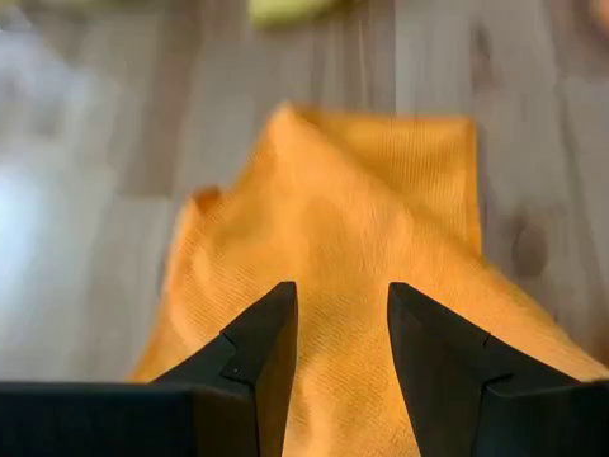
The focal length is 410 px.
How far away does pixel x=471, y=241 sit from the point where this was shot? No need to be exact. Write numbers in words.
eight inches

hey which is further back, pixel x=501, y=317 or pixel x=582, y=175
pixel x=582, y=175

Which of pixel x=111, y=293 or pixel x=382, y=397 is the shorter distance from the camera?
pixel x=382, y=397

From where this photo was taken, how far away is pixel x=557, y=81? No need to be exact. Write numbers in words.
nine inches

